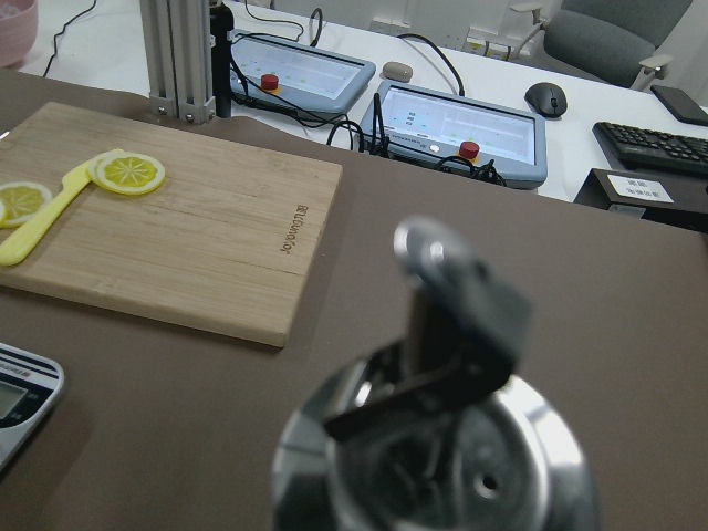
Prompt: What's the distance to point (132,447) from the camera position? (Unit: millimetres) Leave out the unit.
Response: 319

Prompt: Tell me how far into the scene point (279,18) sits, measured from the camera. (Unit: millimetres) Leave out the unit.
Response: 1140

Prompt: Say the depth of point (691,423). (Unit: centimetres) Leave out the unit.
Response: 39.3

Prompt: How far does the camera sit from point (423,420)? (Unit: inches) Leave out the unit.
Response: 7.4

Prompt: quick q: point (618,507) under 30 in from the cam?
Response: Yes

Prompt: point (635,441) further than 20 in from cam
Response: No

